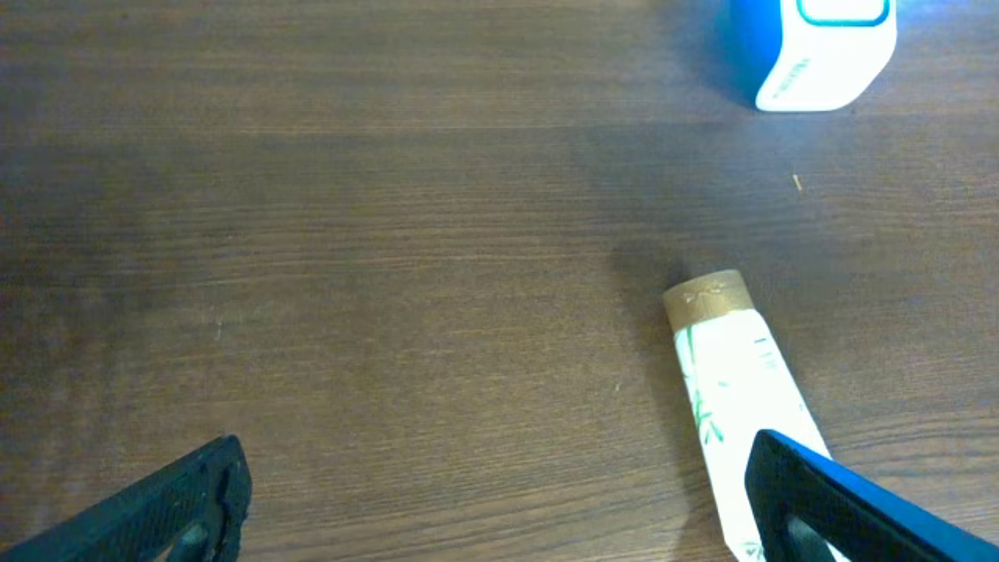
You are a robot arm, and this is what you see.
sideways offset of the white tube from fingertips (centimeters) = 13.1 to the right
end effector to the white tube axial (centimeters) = 14.7
